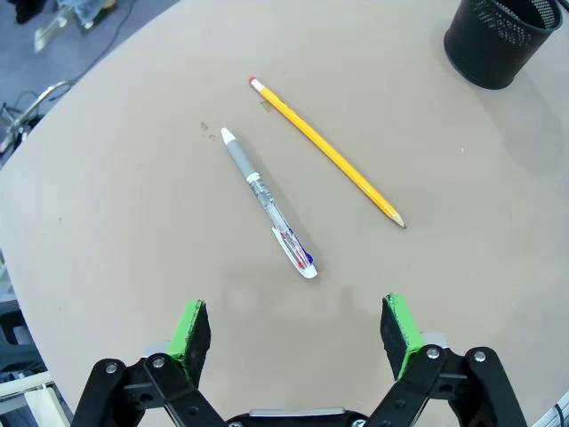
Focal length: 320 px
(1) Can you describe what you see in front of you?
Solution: I'm looking down at a pale, curved-edged table with a pen and a pencil lying diagonally on it. A black mesh holder stands near the top right corner, and my two gripper fingers reach in from the bottom. Some of the floor and a few cluttered items show past the table's edge on the left.
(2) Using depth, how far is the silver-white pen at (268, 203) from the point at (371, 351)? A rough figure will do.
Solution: Roughly 14 cm.
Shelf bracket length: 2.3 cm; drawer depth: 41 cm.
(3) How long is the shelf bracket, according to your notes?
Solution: The shelf bracket is 2.3 cm long.
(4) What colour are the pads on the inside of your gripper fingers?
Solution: They are bright green.
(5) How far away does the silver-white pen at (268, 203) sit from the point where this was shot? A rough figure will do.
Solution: Roughly 25 cm.
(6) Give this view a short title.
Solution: Writing tools on a table
